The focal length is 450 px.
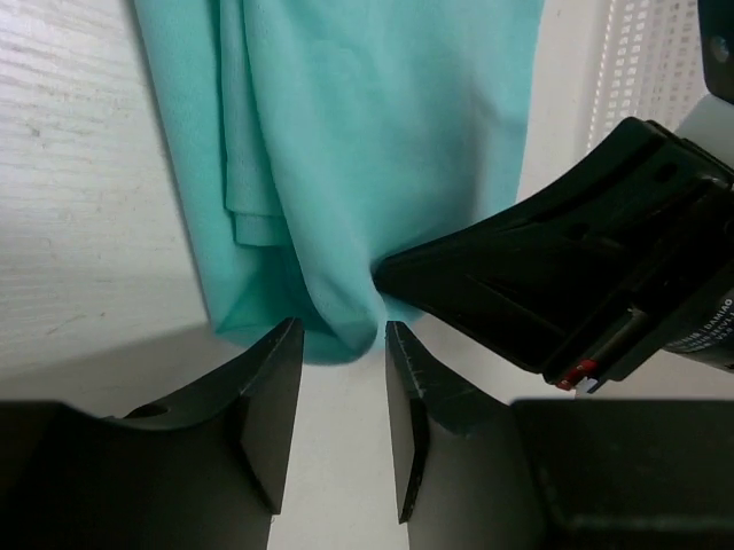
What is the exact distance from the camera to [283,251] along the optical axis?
18.3 cm

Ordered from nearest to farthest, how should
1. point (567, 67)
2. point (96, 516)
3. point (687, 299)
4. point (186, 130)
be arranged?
point (96, 516) < point (186, 130) < point (687, 299) < point (567, 67)

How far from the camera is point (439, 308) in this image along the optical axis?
8.54 inches

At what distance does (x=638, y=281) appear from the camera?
0.583ft

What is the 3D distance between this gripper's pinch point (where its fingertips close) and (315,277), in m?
0.04

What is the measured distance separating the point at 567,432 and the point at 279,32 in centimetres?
15.4

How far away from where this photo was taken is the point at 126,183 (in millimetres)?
138

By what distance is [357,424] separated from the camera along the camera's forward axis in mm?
255

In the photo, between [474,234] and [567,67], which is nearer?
[474,234]

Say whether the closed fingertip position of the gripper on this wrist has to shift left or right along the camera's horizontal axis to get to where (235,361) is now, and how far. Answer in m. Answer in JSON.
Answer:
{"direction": "left", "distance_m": 0.023}

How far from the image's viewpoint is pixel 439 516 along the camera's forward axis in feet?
0.23

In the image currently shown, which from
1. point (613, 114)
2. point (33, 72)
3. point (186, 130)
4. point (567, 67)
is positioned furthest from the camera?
point (613, 114)

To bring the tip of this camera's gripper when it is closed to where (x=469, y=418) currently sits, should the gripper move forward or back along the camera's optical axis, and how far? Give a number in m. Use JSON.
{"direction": "back", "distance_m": 0.080}

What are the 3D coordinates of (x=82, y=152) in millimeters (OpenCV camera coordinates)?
(-79, -36, 127)

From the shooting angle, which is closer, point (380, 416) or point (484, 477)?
point (484, 477)

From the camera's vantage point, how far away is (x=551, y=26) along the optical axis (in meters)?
0.36

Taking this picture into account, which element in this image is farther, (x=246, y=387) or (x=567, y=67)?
(x=567, y=67)

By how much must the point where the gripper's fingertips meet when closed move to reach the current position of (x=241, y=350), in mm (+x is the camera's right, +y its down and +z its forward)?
(-41, 11, 30)

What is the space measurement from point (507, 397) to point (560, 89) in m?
0.29

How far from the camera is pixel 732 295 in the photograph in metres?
0.18

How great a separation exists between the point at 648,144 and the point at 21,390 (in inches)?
9.21

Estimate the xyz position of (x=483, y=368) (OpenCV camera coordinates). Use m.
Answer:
(0.107, 0.076, 0.385)

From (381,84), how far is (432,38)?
0.05 metres

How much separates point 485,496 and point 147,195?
0.13 m

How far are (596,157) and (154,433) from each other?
203mm

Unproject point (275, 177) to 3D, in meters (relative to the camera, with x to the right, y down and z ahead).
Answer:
(-0.030, -0.037, 0.162)

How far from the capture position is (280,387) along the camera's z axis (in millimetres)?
117
